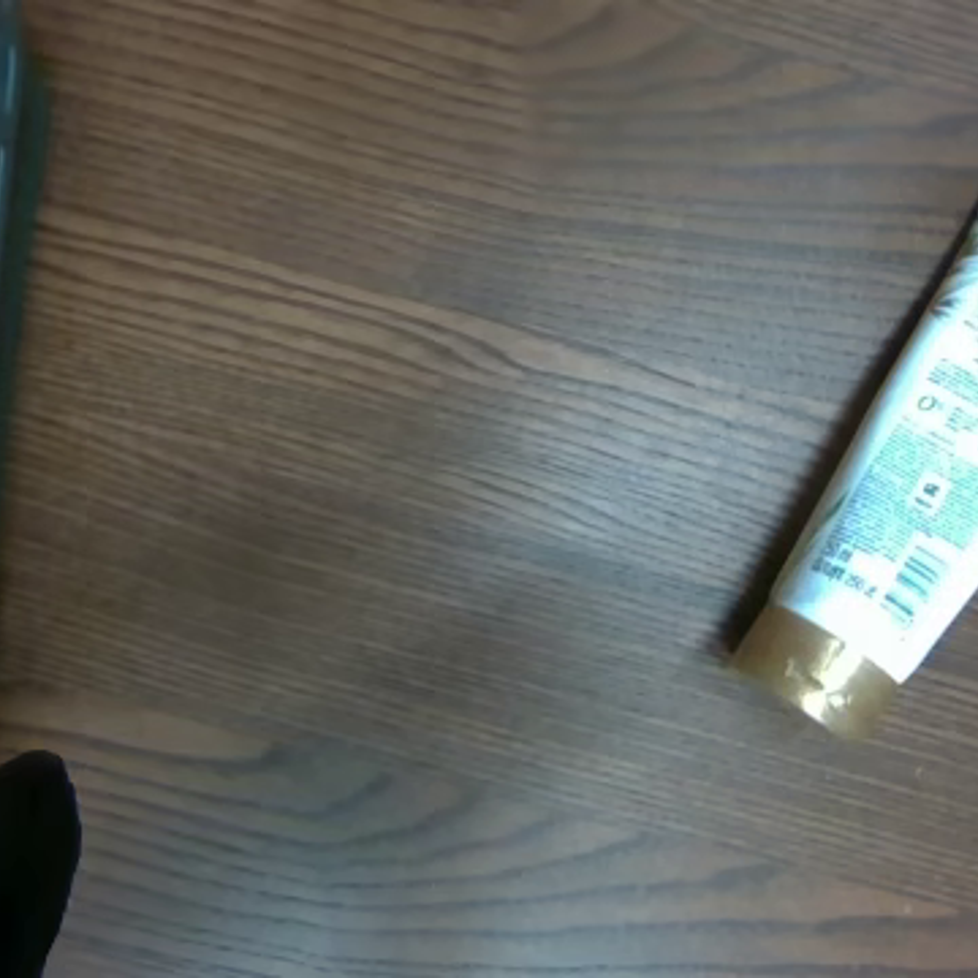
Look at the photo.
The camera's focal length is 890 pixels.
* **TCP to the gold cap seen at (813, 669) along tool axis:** 14.8 cm
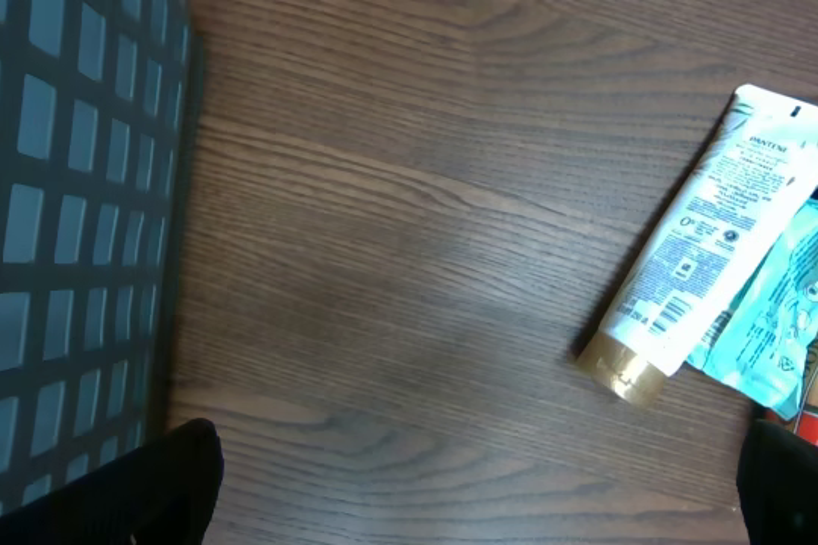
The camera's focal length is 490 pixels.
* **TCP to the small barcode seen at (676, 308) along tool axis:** 16.5 cm
